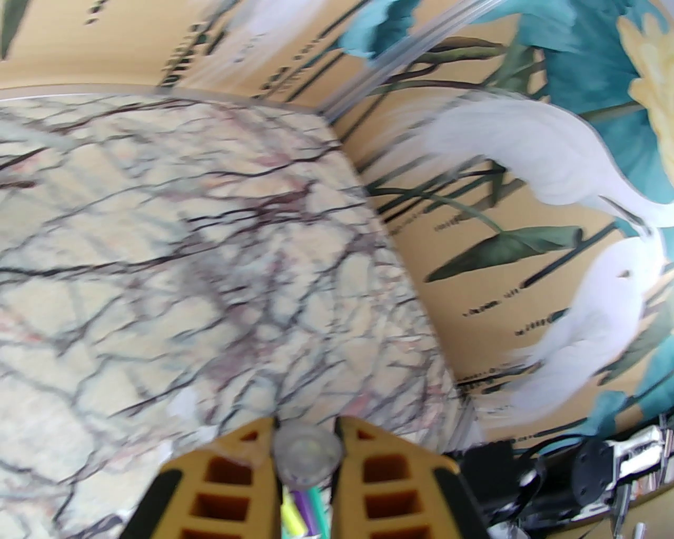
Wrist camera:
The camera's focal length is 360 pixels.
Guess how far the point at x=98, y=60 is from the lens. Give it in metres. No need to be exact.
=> 0.32
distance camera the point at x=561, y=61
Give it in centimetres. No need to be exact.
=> 44
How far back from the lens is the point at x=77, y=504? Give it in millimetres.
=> 171
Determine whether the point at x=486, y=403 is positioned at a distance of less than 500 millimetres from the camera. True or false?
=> false
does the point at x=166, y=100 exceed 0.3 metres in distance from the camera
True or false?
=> true
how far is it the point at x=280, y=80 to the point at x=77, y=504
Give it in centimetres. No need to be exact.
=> 67
